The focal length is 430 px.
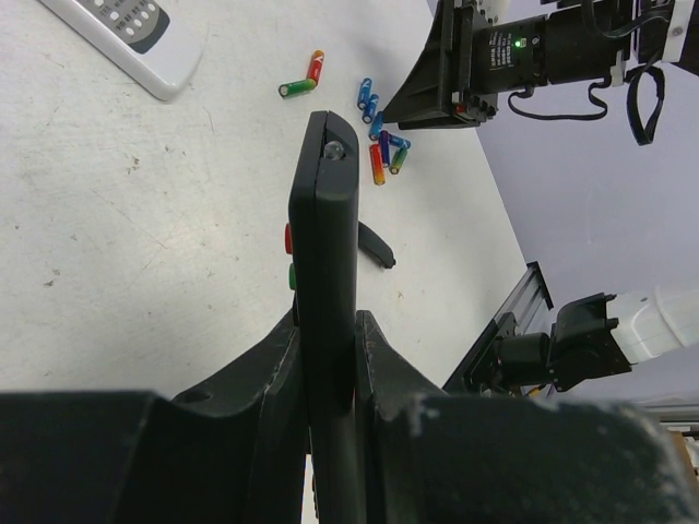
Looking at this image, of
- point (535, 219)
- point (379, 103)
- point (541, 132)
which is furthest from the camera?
point (535, 219)

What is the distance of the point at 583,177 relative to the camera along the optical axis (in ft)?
2.29

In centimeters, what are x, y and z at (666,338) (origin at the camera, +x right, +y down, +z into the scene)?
(31.1, 7.0, 41.3)

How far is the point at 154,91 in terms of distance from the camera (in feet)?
0.85

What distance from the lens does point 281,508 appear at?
3.16 inches

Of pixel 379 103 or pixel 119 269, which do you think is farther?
pixel 379 103

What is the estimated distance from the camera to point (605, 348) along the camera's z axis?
439mm

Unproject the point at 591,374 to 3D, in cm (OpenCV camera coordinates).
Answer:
(26.1, 11.6, 45.5)

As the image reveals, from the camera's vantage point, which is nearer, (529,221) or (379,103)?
(379,103)

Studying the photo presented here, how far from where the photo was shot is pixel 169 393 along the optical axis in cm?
22.5

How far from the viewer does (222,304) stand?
264 millimetres

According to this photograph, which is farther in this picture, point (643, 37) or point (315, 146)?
point (643, 37)

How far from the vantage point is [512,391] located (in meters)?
0.52

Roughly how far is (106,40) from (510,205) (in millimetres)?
689

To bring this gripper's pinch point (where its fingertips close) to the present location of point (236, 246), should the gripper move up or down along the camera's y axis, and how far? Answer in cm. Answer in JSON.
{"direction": "up", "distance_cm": 3.1}

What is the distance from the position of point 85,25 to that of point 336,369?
0.793 ft

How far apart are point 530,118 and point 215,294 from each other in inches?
25.68

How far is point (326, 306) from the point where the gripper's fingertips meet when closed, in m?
0.05

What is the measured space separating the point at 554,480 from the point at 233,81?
1.122ft

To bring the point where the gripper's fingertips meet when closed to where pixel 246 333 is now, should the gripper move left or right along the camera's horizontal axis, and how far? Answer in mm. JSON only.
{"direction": "left", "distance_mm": 59}

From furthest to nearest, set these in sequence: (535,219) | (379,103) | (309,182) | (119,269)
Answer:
(535,219) > (379,103) > (119,269) > (309,182)

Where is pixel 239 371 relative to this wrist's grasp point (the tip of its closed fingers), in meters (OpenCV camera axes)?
(-0.017, 0.005, -0.060)

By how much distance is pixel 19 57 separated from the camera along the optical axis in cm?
21.0

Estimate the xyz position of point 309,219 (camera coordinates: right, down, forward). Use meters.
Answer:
(-0.007, -0.009, 0.083)

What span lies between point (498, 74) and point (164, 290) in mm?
323

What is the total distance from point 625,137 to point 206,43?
63.1cm

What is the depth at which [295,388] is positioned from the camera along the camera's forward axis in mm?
96
